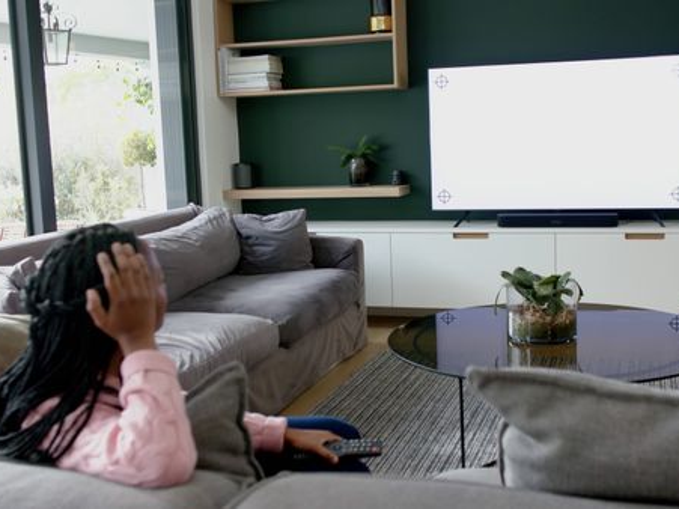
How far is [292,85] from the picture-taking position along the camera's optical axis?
223 inches

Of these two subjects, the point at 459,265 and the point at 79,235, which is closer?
the point at 79,235

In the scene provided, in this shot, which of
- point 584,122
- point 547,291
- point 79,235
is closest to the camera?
point 79,235

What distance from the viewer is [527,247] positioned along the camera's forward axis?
497 cm

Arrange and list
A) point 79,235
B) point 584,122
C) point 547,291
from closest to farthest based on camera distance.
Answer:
point 79,235, point 547,291, point 584,122

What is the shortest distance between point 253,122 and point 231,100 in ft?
0.67

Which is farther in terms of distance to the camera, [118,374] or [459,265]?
[459,265]

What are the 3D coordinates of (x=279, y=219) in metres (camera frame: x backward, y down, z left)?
(-4.53, -0.18, 0.30)

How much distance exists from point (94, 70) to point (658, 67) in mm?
3056

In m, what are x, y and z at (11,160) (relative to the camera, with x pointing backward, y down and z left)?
(-4.17, -0.43, 1.51)

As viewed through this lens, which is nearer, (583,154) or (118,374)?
(118,374)

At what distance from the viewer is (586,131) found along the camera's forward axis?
4979mm

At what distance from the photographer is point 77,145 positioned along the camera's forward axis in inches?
183

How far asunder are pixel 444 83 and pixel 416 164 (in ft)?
1.89

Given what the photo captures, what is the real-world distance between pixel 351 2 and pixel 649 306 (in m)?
2.51

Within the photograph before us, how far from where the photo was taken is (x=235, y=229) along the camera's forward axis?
4524mm

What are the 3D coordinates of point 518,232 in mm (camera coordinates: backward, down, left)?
(-4974, -122, -999)

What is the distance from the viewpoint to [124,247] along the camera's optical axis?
1.07m

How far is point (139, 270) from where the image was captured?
1.06m

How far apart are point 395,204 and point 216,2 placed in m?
1.64

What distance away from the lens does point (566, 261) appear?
4.92 metres

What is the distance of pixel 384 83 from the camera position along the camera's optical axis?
17.9ft

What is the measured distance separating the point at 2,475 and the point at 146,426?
189mm
